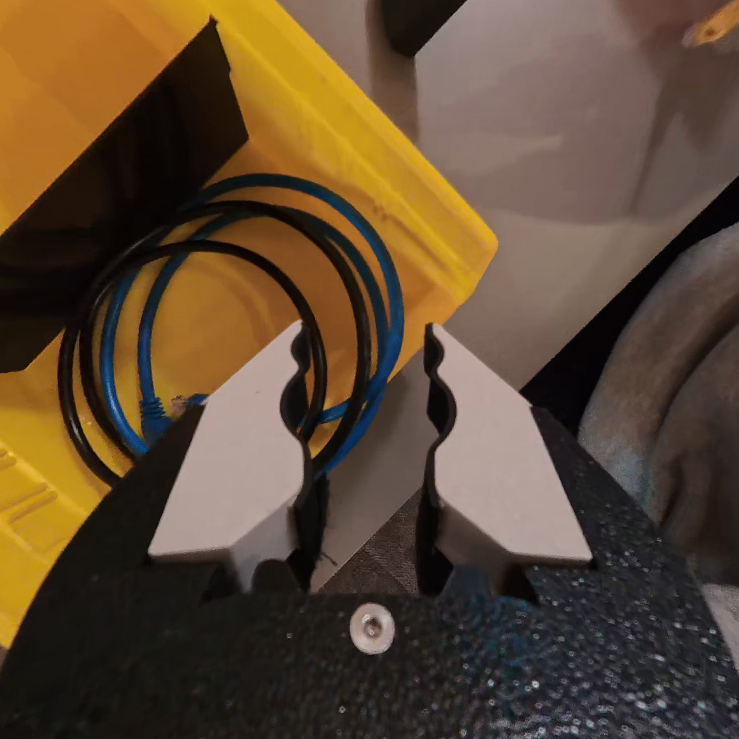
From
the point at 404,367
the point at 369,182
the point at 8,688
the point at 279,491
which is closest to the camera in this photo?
the point at 8,688

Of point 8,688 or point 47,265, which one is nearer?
point 8,688

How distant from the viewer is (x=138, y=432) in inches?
8.68

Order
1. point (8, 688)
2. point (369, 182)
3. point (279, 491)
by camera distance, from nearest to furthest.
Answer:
point (8, 688) < point (279, 491) < point (369, 182)

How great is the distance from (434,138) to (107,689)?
266 mm

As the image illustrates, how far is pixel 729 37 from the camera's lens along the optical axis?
0.782ft

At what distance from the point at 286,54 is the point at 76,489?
0.21 meters

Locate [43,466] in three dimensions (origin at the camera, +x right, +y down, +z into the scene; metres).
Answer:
(-0.155, 0.046, 0.180)

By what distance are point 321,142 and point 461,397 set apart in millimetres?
129

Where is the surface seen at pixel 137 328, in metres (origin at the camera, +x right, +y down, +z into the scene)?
(-0.134, -0.024, 0.217)

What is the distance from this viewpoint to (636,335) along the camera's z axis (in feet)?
0.95

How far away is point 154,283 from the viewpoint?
0.709ft

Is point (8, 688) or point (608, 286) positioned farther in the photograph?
point (608, 286)

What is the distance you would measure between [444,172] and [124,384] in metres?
0.23

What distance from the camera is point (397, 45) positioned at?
21.4 cm

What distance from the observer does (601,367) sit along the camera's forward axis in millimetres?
302

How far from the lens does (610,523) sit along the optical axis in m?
0.07

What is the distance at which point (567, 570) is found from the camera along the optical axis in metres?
0.06

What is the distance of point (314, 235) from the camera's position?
0.18 metres

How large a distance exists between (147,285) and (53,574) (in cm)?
19.3

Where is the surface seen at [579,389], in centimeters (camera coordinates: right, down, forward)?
(16.8, 1.5, 30.6)

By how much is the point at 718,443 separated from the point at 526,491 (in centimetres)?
28.3
